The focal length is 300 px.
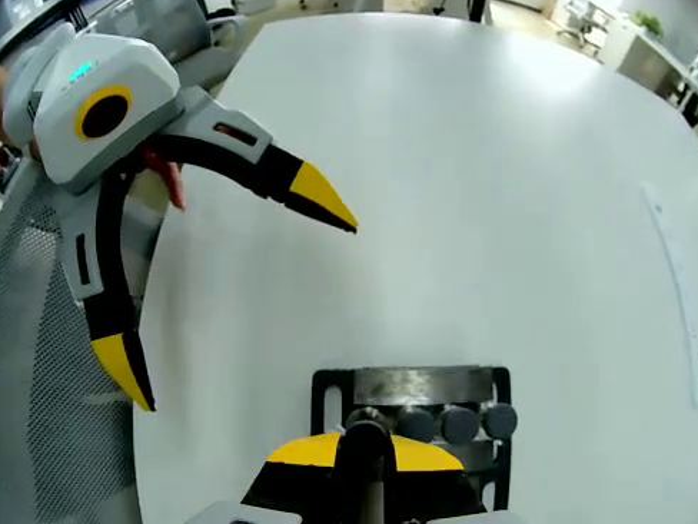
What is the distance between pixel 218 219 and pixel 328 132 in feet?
0.466

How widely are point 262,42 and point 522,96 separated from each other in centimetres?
44.2

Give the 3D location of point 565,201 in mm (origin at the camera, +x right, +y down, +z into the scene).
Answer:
(223, -69, 253)

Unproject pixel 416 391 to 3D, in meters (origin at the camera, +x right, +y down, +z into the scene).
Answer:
(0.037, 0.069, 0.150)

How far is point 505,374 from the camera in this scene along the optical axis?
0.184m

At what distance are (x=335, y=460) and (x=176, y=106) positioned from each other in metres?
0.171

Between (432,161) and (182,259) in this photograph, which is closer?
(182,259)

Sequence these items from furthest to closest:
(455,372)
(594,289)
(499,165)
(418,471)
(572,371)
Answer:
(499,165)
(594,289)
(572,371)
(455,372)
(418,471)

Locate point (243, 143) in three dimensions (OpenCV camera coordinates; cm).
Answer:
(-5.6, -6.4, 14.8)

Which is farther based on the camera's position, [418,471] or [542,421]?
[542,421]

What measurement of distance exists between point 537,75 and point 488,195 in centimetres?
33.8

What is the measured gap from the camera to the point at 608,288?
8.29 inches

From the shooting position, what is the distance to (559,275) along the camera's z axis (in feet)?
0.719

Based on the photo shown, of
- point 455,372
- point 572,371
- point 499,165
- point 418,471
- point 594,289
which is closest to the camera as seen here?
point 418,471

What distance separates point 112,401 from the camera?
0.195m

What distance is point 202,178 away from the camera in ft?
0.928

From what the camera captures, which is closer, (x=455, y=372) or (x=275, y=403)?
(x=455, y=372)

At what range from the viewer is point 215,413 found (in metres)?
0.188

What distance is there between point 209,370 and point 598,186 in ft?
1.446

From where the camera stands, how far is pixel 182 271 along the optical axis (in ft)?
0.783

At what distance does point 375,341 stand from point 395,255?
0.225ft

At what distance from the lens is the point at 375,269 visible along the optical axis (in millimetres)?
229

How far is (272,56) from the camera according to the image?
0.395 metres
